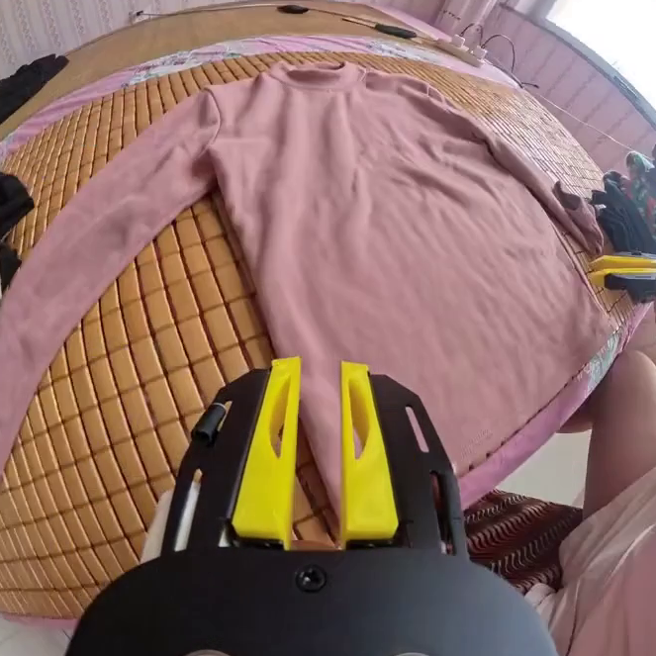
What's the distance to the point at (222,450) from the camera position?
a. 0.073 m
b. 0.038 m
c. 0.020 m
a. 0.073 m
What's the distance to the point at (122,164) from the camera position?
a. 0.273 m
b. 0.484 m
a. 0.273 m
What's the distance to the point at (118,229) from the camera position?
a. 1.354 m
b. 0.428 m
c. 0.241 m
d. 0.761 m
c. 0.241 m
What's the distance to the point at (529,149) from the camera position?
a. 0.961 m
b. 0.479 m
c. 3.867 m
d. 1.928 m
b. 0.479 m
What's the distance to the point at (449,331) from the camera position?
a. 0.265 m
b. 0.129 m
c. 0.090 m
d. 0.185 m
a. 0.265 m
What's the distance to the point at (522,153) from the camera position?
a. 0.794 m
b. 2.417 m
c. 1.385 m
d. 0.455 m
d. 0.455 m
